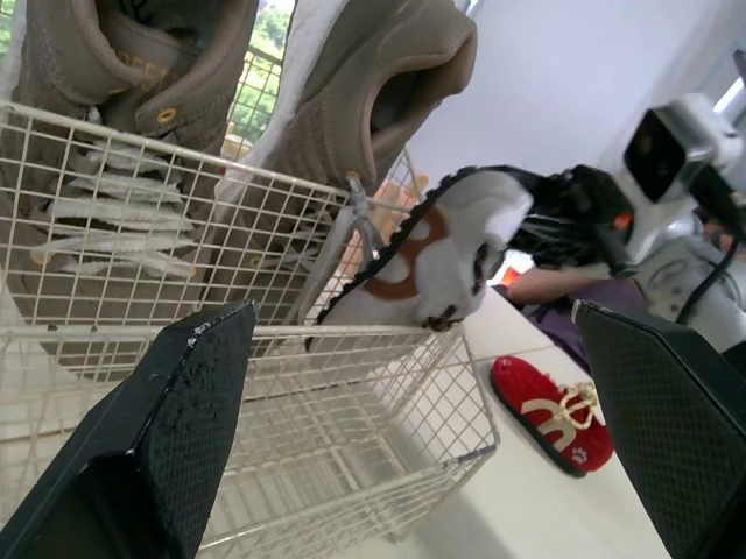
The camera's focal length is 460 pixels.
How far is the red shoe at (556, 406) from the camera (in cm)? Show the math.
Real size ≈ 8.0 cm
Opposite edges: (528, 431), (583, 383)
Size in the image = √((583 - 528)² + (431 - 383)²) = 73 px
Distance from the camera = focal length · real size / size in the image = 460 · 8.0 / 73 = 50.4 cm
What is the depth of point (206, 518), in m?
0.075
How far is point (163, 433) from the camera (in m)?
0.062
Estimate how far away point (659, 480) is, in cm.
7.2
